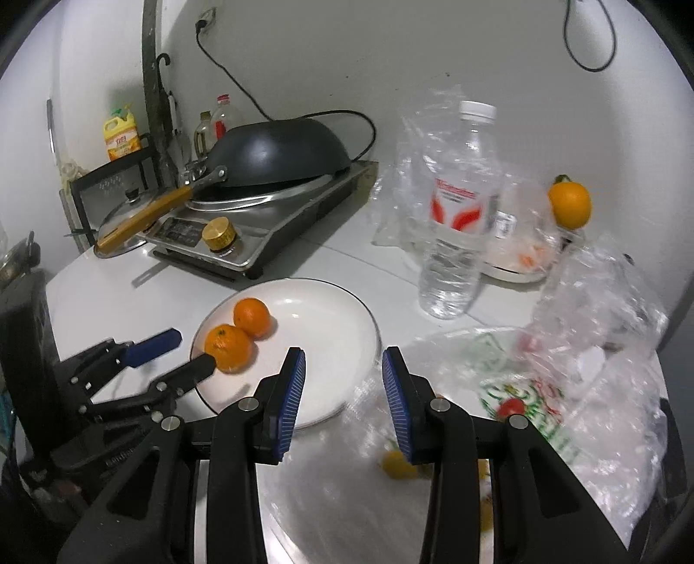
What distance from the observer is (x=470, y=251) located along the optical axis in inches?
9.07

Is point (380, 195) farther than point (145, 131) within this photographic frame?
No

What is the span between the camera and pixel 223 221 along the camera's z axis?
0.934ft

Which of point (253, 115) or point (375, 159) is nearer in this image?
point (375, 159)

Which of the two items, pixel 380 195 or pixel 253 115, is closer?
pixel 380 195

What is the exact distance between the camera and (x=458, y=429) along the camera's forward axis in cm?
6.4

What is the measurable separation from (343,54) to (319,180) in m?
0.360

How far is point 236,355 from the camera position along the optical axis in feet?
0.707

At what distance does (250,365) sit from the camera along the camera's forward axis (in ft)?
0.773

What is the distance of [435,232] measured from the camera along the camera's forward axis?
0.801 feet

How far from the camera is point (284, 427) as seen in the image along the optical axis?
0.239 ft

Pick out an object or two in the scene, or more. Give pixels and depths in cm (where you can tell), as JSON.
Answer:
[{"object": "water bottle", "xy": [460, 208]}, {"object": "upturned black wok", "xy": [278, 152], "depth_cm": 39.0}, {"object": "white plate", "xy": [334, 321], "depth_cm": 27.2}, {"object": "clear plastic bag", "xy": [564, 391]}]

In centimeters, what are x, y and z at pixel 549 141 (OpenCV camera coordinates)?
(41.7, -28.5, 35.9)

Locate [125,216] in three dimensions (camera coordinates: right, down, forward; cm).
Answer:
(-54.2, -16.7, 48.7)

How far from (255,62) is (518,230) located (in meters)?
0.763

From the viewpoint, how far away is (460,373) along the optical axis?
0.218 meters

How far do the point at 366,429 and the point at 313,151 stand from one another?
41.7cm

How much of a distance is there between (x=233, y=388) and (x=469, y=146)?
0.980 ft
